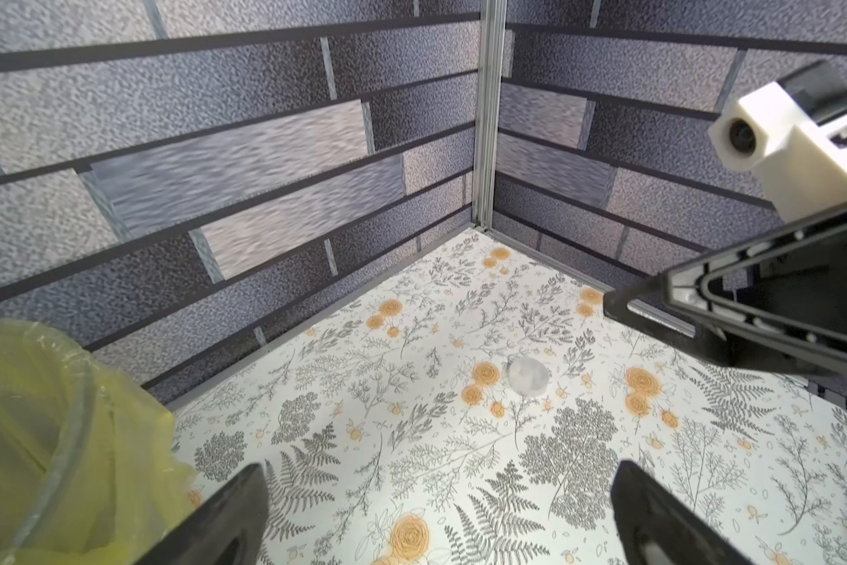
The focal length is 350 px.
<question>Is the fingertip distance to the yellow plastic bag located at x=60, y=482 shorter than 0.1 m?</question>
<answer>no</answer>
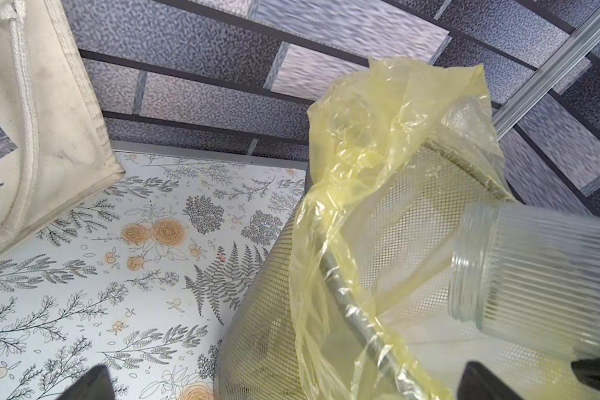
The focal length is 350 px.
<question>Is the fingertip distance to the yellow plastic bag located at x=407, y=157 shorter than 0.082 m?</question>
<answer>no</answer>
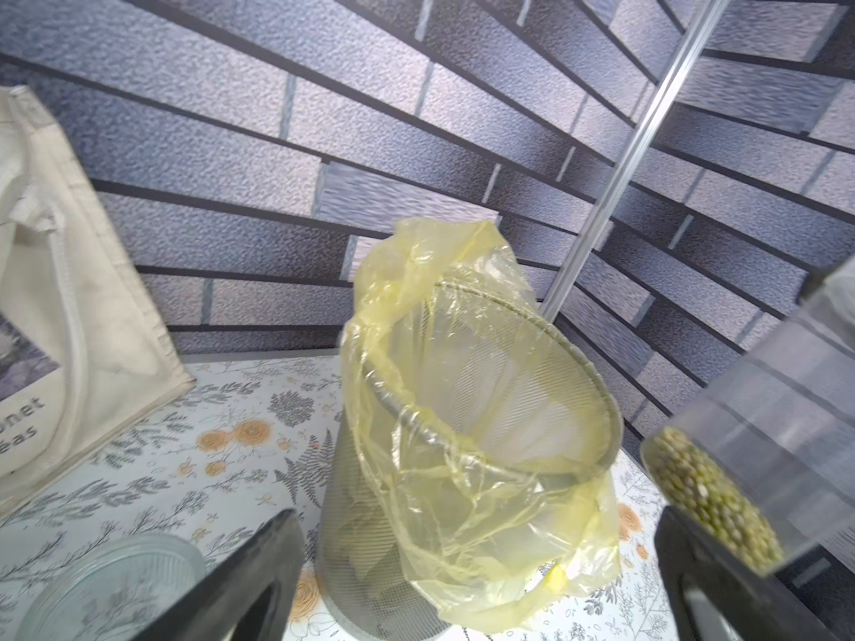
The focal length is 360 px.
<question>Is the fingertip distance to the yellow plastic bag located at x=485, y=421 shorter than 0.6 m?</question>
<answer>yes</answer>
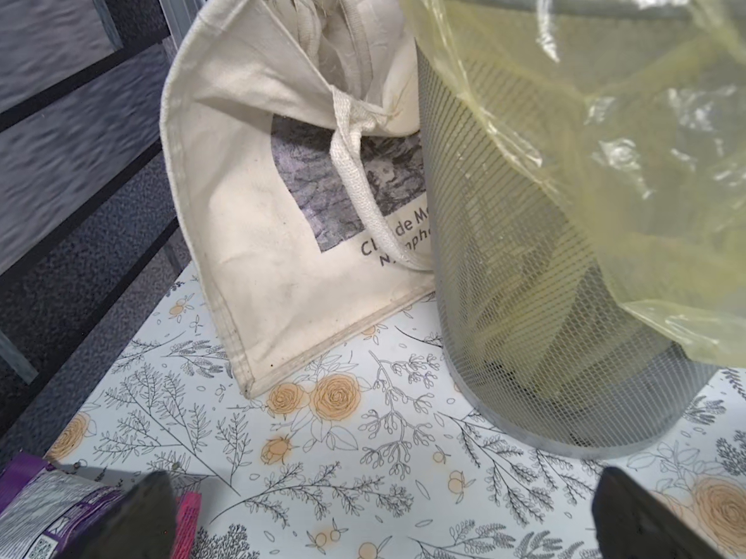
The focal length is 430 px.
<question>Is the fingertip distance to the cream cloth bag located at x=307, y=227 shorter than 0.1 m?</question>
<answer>no</answer>
